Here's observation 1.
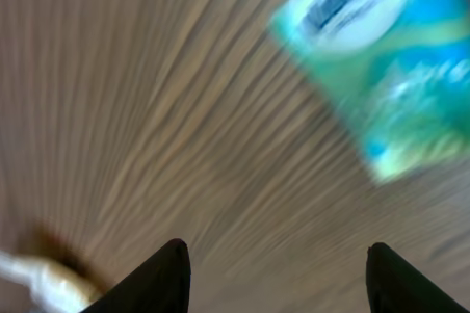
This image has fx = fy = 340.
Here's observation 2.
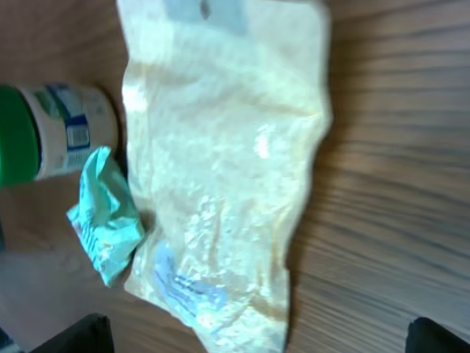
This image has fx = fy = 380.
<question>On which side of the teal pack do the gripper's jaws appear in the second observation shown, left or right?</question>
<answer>right</answer>
